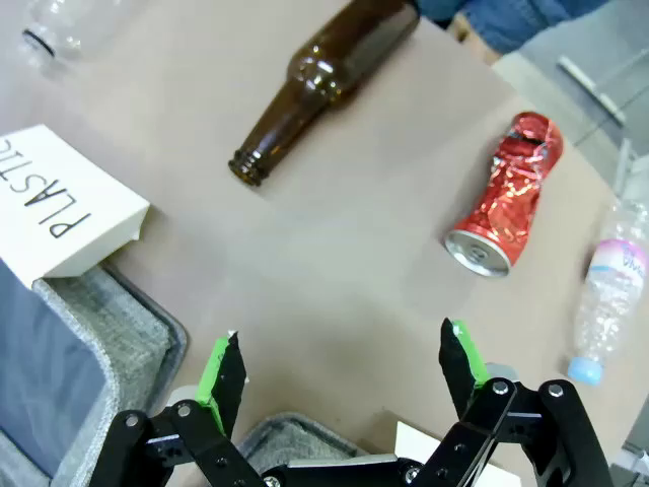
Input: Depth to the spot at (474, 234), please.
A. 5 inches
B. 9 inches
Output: B
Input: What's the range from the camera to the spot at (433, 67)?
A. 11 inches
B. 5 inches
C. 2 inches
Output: A
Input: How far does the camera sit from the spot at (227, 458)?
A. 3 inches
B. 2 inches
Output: A
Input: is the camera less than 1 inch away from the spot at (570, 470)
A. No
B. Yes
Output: A
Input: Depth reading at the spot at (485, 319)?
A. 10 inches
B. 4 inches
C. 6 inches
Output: A
